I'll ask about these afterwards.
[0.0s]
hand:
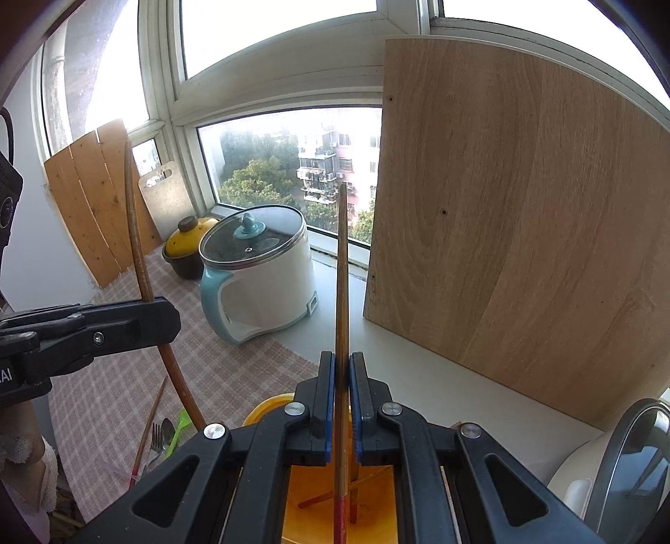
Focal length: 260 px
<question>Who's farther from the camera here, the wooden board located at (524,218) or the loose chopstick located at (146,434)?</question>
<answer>the loose chopstick</answer>
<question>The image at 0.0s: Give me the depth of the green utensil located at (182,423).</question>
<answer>28.7 cm</answer>
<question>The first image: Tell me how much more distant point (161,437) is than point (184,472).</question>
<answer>21.8 cm</answer>
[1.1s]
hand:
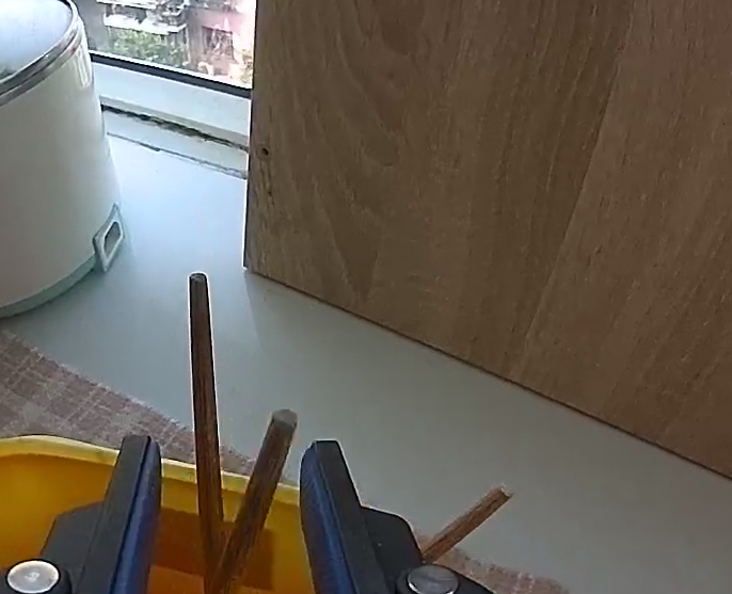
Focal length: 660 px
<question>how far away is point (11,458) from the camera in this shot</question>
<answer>15.6 cm</answer>
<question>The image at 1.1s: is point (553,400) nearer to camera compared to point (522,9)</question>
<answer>no</answer>
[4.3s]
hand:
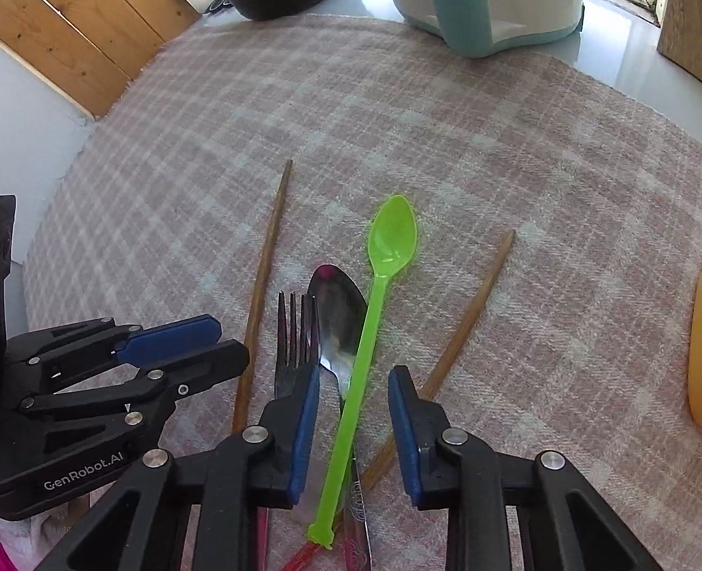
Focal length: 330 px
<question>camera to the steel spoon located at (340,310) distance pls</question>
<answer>15.5 cm</answer>
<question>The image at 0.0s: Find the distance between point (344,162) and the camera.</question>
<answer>43.7 cm</answer>
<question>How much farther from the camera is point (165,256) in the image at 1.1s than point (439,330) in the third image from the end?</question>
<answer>6.3 cm</answer>
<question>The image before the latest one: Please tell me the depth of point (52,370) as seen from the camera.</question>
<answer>33.2 cm</answer>
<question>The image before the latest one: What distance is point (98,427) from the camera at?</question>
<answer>31.4 cm</answer>
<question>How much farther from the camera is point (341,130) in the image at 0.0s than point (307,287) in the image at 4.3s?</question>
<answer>21.7 cm</answer>
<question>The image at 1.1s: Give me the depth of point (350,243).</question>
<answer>35.9 cm</answer>
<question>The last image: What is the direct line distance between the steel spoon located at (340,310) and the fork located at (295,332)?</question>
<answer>2.7 cm</answer>
